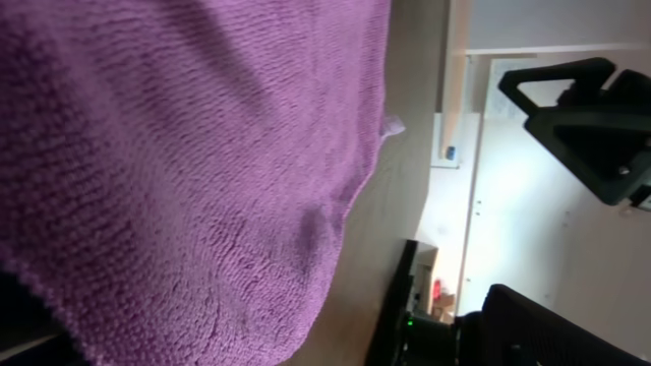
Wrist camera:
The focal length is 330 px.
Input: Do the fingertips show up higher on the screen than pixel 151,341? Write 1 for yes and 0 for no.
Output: 1
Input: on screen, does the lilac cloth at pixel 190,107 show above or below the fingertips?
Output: above
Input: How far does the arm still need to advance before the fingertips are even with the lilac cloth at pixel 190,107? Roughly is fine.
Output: approximately 1 inch
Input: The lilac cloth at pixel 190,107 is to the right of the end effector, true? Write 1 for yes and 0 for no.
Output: 0
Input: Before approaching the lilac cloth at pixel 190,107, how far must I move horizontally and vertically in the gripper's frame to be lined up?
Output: 0.038 m left and 0.051 m up
